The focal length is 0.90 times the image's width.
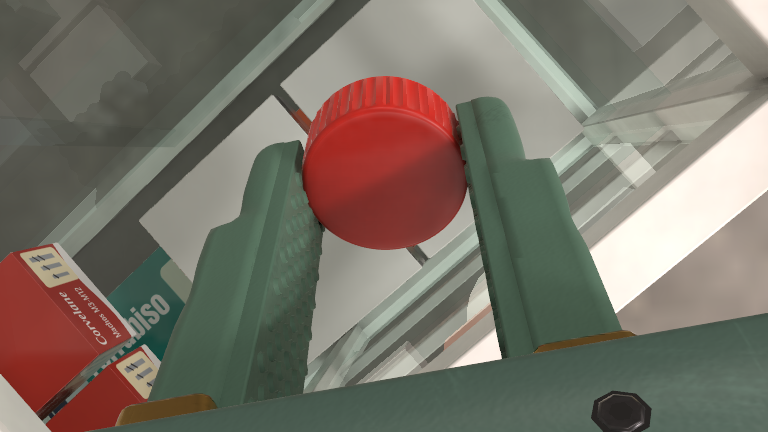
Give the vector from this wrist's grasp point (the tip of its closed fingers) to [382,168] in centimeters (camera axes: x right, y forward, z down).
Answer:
(-0.1, -1.5, 0.3)

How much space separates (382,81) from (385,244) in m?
0.034

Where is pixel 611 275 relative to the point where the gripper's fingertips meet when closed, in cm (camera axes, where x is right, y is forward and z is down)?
(12.0, 21.5, 4.4)

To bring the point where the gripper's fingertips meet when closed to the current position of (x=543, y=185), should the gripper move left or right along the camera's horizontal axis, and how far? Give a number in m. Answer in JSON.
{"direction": "right", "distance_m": 0.025}

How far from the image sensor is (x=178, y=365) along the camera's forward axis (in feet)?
0.315

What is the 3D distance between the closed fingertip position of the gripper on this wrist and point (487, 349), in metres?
0.248

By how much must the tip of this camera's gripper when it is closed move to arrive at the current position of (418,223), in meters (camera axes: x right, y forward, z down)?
(0.006, -0.007, 0.014)

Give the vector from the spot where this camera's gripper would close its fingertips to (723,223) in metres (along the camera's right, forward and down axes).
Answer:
(0.174, 0.205, 0.016)

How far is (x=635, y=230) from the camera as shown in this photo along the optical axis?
1.191 ft

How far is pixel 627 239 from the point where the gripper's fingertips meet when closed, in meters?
0.248

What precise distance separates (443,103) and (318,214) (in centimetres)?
3.5

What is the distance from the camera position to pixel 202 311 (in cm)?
10.5

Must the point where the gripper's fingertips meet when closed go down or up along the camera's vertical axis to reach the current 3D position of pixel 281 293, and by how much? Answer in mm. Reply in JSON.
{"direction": "down", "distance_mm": 25}

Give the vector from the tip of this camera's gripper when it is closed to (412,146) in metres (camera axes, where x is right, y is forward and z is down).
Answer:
(0.005, -0.017, -0.001)

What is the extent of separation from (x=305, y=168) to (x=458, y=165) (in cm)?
3.0

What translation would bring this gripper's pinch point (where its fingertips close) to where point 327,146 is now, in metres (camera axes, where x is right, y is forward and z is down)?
(-0.012, -0.017, -0.001)

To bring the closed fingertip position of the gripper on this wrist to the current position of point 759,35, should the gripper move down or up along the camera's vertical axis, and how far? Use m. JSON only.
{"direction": "up", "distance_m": 0.078}

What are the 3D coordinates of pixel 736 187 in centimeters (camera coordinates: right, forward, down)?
(18.0, 35.5, -1.5)

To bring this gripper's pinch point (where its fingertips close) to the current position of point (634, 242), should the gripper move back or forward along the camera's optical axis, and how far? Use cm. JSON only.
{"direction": "forward", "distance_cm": 21.1}

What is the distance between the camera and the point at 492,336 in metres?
0.378
